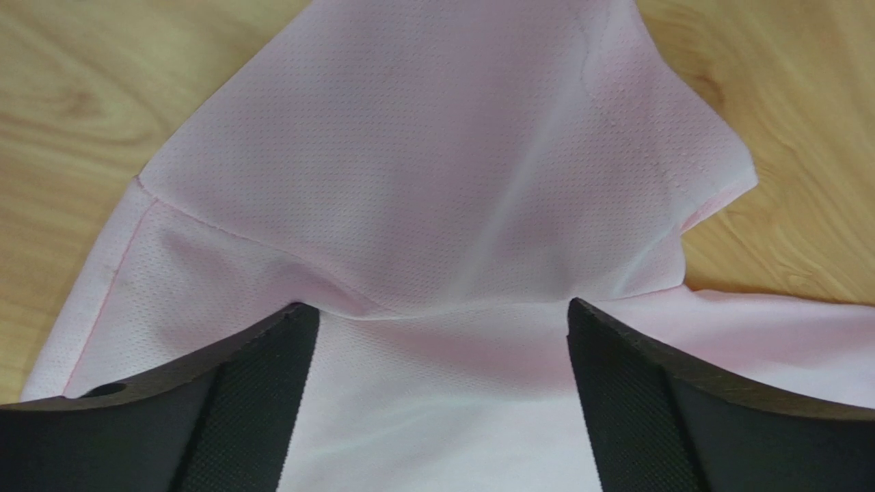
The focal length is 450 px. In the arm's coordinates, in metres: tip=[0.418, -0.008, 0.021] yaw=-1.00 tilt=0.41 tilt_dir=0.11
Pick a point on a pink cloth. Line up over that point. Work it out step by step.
Pink cloth: at (454, 162)
Where the gripper would land: (438, 296)
Gap right in the picture ≈ 0.004 m
Gap up in the picture ≈ 0.047 m
Picture right, in the arm's axes = (cos(yaw), sin(yaw)) = (cos(-1.00), sin(-1.00)) = (0.540, -0.841)
Picture up, in the arm's axes = (-sin(yaw), cos(yaw)) = (0.841, 0.540)
Move = gap right × picture right + gap up × picture up = 0.004 × (0.540, -0.841) + 0.047 × (0.841, 0.540) = (0.042, 0.022) m
Goal = tip + move = (0.418, -0.008) + (0.042, 0.022) = (0.460, 0.014) m
Length of the move = √(0.042² + 0.022²) = 0.047 m
Lined up to begin with (within 0.02 m)? 0.047 ≥ 0.02, so no
